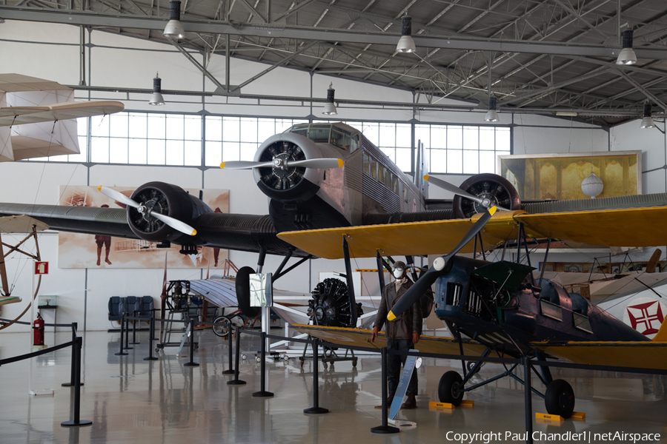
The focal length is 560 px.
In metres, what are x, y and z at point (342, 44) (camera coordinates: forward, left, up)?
(22.12, -0.37, 7.00)

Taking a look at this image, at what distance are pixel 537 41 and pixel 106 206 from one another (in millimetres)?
17067

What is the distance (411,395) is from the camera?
23.2ft

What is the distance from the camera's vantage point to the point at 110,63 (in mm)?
23141

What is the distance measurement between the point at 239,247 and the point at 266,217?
1.67m

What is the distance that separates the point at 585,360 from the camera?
7012mm

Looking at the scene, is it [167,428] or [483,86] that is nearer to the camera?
[167,428]

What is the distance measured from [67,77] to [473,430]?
22405mm

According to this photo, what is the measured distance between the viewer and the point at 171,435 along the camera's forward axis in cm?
570

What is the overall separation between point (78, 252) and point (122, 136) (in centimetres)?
505

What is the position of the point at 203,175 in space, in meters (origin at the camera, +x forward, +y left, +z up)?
(23.80, 5.51, 2.00)

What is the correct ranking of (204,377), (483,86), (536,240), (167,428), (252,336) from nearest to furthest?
(167,428) < (536,240) < (204,377) < (252,336) < (483,86)

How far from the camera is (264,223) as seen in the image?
11.6 meters

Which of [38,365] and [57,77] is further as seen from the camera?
[57,77]

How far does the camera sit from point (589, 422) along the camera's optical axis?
248 inches

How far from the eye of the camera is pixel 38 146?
10.9 m

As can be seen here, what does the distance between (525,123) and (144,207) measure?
21231mm

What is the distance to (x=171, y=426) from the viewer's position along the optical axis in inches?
240

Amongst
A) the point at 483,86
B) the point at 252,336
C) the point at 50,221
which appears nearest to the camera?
the point at 50,221

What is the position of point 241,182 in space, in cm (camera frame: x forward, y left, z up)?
(2430, 396, 172)

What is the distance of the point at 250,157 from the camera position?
80.9 feet

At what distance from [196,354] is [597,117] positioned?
75.2 feet
